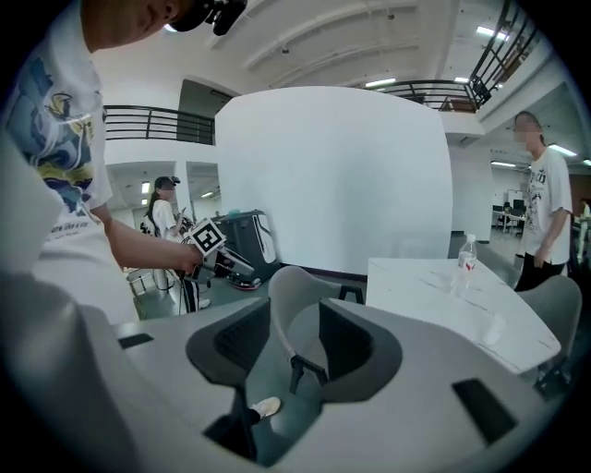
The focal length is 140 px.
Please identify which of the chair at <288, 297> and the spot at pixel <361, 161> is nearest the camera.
The chair at <288, 297>.
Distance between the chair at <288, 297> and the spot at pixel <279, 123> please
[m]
2.39 m.
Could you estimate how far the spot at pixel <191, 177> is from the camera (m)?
3.40 m.
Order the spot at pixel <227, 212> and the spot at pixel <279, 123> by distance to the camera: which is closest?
The spot at pixel <279, 123>.
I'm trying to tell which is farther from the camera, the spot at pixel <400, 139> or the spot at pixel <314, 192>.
The spot at pixel <314, 192>.
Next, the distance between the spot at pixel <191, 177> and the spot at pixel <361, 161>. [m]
4.35 m.
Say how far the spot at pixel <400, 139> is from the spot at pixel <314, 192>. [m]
1.23 m.
